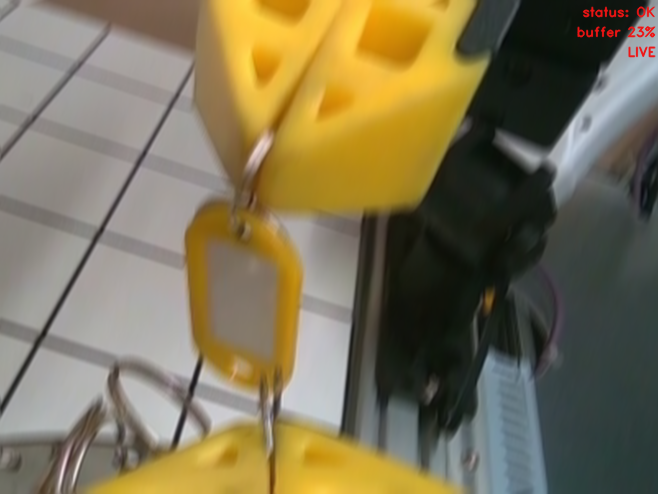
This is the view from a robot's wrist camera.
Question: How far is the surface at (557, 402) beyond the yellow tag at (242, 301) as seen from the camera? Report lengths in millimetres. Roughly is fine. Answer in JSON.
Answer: {"value_mm": 388}

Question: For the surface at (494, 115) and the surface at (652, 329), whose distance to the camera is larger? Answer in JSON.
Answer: {"value": "surface at (652, 329)"}

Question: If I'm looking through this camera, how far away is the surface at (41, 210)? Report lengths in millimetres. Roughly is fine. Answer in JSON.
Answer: {"value_mm": 462}

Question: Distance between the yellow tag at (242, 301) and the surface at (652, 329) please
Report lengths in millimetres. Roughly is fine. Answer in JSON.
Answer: {"value_mm": 574}

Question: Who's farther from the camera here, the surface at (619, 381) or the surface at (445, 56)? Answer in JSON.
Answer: {"value": "surface at (619, 381)"}

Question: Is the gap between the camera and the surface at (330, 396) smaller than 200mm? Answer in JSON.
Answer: {"value": false}

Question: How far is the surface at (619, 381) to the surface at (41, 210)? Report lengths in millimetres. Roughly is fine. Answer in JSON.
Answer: {"value_mm": 466}

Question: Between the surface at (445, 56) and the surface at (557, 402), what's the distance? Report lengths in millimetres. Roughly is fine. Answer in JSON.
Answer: {"value_mm": 452}

